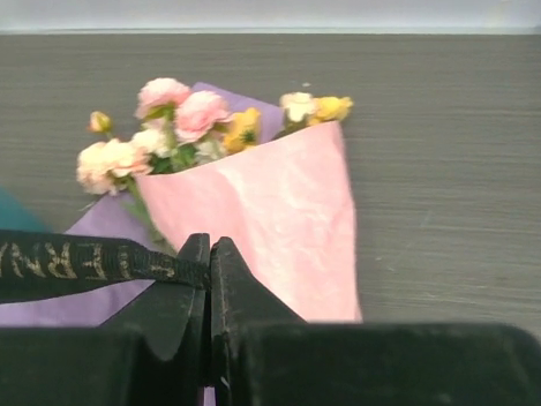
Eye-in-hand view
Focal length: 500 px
Along the camera's viewing axis, the spot at pixel column 524, row 318 is 22.2 in out.
The spot at pixel column 331, row 285 and the spot at pixel column 495, row 401 are 19.3 in apart.
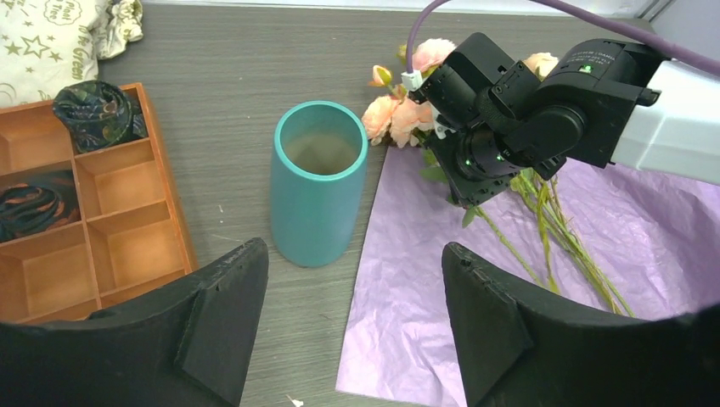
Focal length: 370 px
Along the camera's viewing axis, the spot at pixel column 390, row 116 is 19.3 in out.
The spot at pixel column 444, row 148 and the spot at pixel column 504, row 316 are 13.4 in apart.
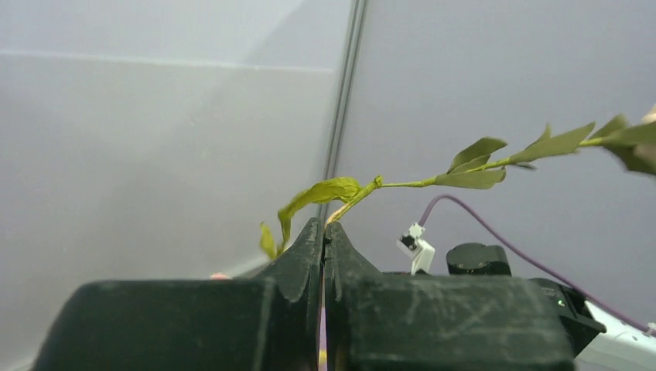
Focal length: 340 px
Along the camera's viewing axis, the spot at pixel column 494, row 192 is 29.8 in out.
The spot at pixel column 494, row 192 and the spot at pixel column 366, row 49 are 20.0 in apart.
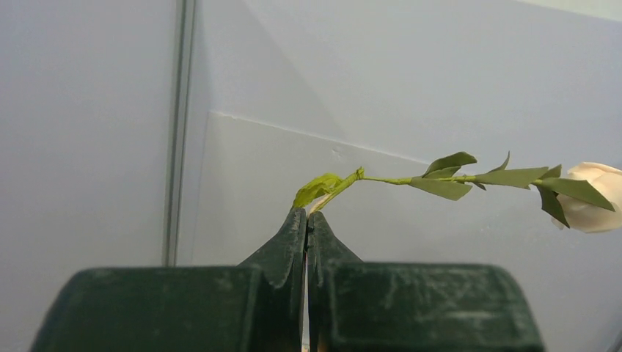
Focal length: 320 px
Along the camera's viewing axis, the spot at pixel column 356, row 94 is 26.2 in out.
The spot at pixel column 557, row 319 and the spot at pixel column 176, row 149 are 41.0 in apart.
